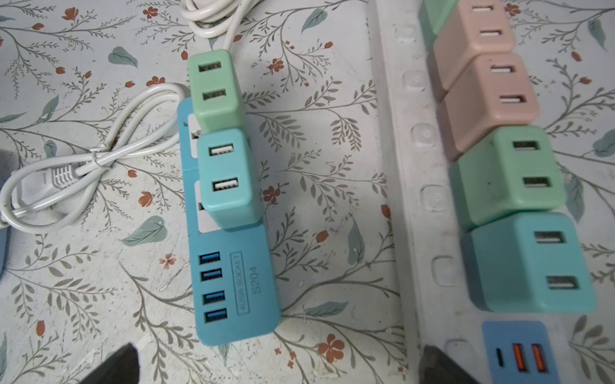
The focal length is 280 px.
more distant of the blue strip seen at <238, 287> / the surface at <70, 197>:
surface at <70, 197>
camera depth of the white strip seen at <414, 173> (metres):
0.193
estimated depth of the surface at <165, 118> (metres):
0.231
deeper object, the surface at <363, 130> vs the surface at <439, 366>:
surface at <363, 130>
the surface at <311, 196> distance to camera (metres):
0.216
